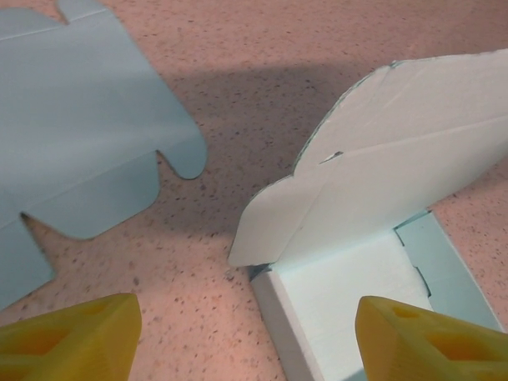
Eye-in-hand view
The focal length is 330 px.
Aiming the tool tip at the teal cut-out sheet at (77, 113) without moving forward requires 13.3 cm to the left and 1.4 cm up.
Moving straight along its axis, the tool tip reaches the level of the teal cut-out sheet at (77, 113) after 18.0 cm.
To be in line with the paper box at (342, 231), the fingertips should slide 6.3 cm to the right.
Along where the gripper points, the separation between its tips and the paper box at (342, 231) is 11.5 cm.
